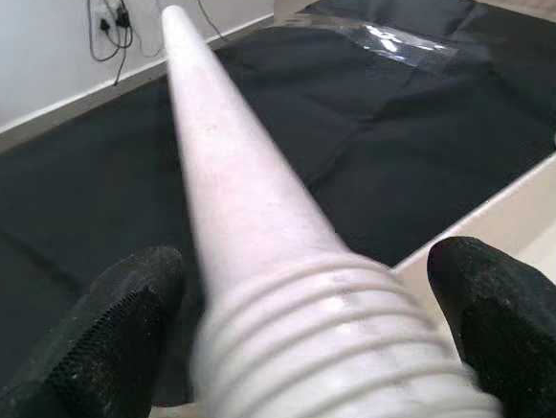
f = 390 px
Q: Which one is more distant from the lens: the spot at pixel (290,358) or the spot at pixel (243,236)?
A: the spot at pixel (243,236)
Q: How far into the scene is the spot at pixel (539,412), counting from the camera?
A: 6.1 centimeters
Q: Using depth, how far is the spot at pixel (539,412) from the spot at pixel (533,307)?
A: 1.6 centimeters
Q: what is distance between the spot at pixel (290,358) and the spot at pixel (504,376)
A: 3.8 centimeters
